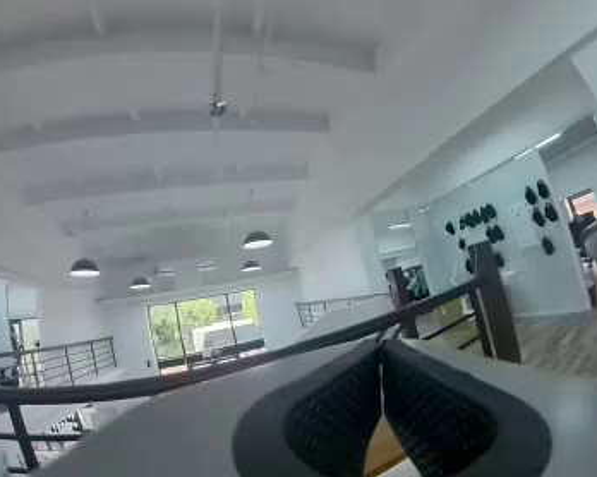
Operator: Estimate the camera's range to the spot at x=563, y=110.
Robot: In this image, the depth of the spot at x=563, y=110 is roughly 1.49 m.
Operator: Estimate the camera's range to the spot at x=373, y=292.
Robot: In this image, the depth of the spot at x=373, y=292 is roughly 4.03 m.
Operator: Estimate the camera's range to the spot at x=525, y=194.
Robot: In this image, the depth of the spot at x=525, y=194 is roughly 2.60 m.
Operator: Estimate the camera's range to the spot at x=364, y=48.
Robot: In this image, the depth of the spot at x=364, y=48 is roughly 2.46 m.
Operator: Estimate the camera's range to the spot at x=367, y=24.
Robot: In this image, the depth of the spot at x=367, y=24 is roughly 2.12 m.
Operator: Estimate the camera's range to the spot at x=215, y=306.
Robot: In this image, the depth of the spot at x=215, y=306 is roughly 7.02 m.
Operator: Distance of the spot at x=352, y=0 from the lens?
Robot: The distance from the camera to the spot at x=352, y=0 comes out to 1.84 m.
